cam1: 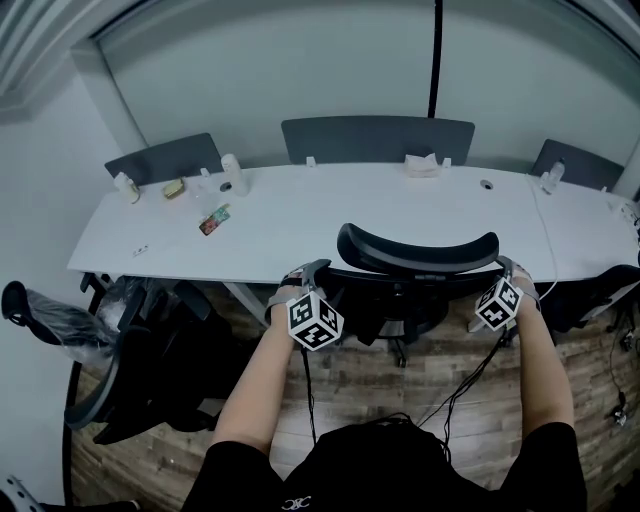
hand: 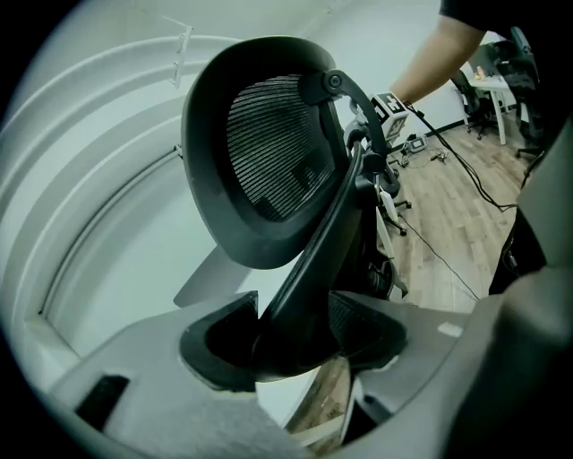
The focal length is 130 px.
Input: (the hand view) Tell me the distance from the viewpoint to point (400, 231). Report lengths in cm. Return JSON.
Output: {"value_cm": 100.3}
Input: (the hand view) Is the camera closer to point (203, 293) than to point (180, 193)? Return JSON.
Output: {"value": true}
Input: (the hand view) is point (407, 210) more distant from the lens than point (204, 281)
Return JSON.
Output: {"value": true}
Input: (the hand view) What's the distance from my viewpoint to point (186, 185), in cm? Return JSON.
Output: {"value_cm": 83.4}
